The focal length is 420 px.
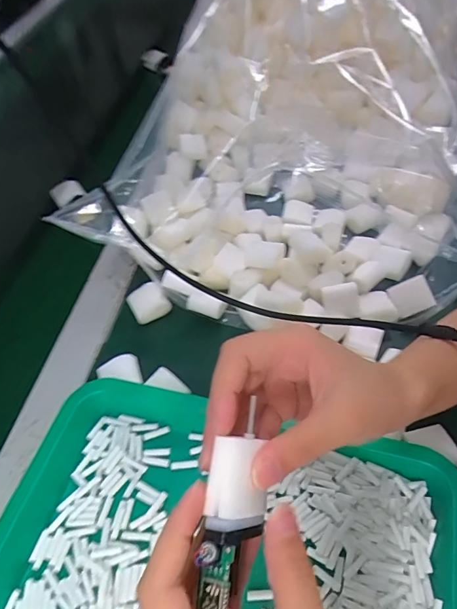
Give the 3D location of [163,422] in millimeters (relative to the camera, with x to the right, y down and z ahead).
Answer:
(-57, 106, 369)

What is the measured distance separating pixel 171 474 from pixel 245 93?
0.467 m

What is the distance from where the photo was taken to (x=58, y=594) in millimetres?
296

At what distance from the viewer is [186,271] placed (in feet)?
1.469

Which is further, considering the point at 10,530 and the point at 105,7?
the point at 105,7

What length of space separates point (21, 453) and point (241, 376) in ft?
0.923

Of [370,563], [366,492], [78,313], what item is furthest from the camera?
[78,313]

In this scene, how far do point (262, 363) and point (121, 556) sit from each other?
21.4 cm

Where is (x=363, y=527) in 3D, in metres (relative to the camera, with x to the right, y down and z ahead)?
(0.100, 0.165, 0.290)

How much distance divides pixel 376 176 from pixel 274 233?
15.0 cm

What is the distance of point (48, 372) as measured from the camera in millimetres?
422

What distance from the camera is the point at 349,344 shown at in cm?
38.4

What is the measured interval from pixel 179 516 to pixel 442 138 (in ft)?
1.548

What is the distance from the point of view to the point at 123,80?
130.3 centimetres

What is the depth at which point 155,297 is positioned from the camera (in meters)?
0.444

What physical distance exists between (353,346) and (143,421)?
20.4cm

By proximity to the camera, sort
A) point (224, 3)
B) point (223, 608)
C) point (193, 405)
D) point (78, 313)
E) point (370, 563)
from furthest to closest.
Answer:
point (224, 3)
point (78, 313)
point (193, 405)
point (370, 563)
point (223, 608)

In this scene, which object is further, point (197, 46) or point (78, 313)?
point (197, 46)

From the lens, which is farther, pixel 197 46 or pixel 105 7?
pixel 105 7

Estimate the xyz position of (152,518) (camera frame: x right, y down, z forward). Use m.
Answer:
(-0.059, 0.168, 0.320)

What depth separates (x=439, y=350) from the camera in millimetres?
269

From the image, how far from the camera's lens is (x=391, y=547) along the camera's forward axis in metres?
0.281

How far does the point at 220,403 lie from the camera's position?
7.43 inches
